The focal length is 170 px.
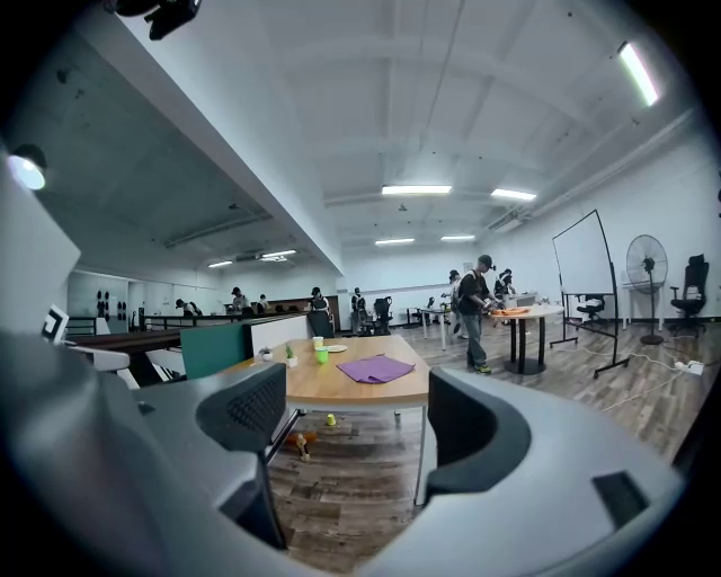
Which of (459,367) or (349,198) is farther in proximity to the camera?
(349,198)

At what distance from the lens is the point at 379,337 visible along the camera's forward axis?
143.3cm

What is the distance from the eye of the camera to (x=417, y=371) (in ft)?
2.186

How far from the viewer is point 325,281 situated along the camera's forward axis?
5549 mm

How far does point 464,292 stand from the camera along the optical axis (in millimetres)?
1961

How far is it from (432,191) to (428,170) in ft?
3.121

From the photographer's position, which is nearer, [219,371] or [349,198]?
[219,371]

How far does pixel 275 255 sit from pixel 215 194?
281.2 centimetres

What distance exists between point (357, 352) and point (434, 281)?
504.7 centimetres

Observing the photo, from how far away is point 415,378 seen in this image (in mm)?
609

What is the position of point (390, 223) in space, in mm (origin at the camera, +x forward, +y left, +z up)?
(5151, -1020, 1915)

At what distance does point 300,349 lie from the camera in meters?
1.139

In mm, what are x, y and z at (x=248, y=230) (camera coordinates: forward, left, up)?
(4383, 3228, 1584)

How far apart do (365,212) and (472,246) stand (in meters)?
3.960

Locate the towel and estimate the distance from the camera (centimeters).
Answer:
(376,369), 74.0 centimeters

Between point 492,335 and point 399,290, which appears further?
point 399,290

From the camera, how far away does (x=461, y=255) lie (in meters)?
5.309

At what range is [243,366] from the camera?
75.7 centimetres
